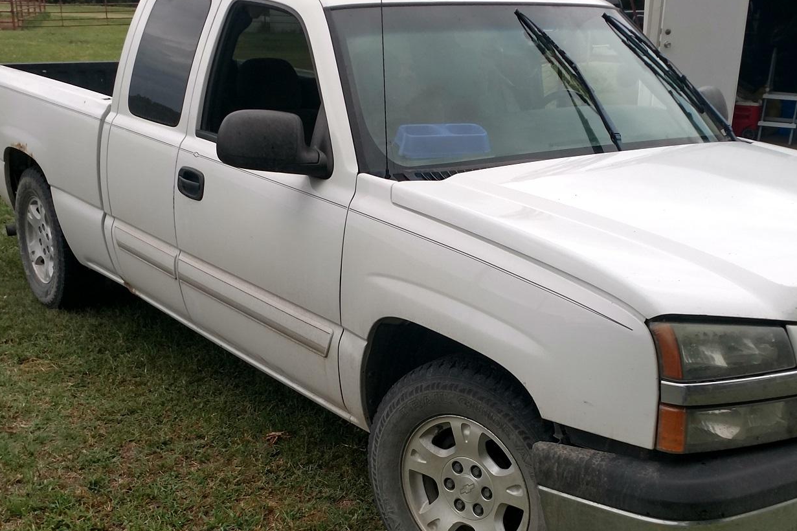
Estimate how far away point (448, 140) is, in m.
3.416
